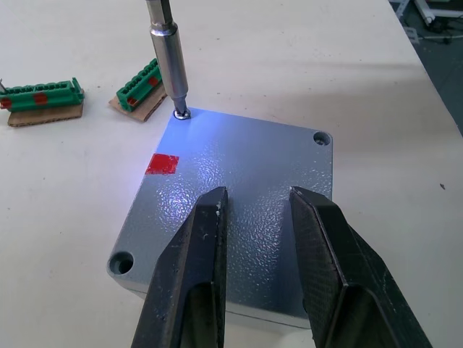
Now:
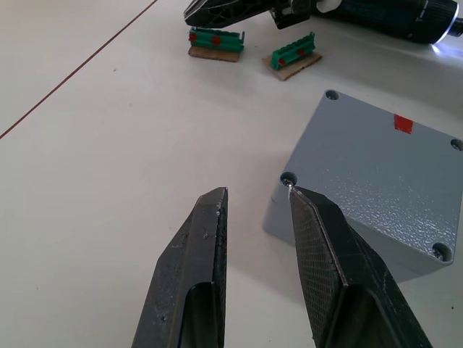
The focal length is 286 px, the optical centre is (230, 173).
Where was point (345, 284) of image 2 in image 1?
on the gripper
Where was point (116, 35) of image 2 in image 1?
out of view
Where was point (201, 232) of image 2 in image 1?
on the gripper
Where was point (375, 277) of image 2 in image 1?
on the gripper
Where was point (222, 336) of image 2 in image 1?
on the gripper
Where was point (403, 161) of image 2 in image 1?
hidden
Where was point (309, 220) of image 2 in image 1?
on the gripper
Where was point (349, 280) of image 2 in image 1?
on the gripper
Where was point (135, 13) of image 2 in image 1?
out of view
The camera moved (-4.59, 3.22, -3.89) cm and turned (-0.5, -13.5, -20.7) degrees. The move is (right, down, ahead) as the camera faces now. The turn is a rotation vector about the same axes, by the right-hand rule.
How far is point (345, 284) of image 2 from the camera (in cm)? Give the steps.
Match in image 1: it moves with the camera, so can't triangulate
Depth by eye ≈ 5.8 cm
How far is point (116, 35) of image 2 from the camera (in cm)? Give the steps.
Match in image 1: out of view, so can't triangulate
Depth by eye ≈ 28.2 cm
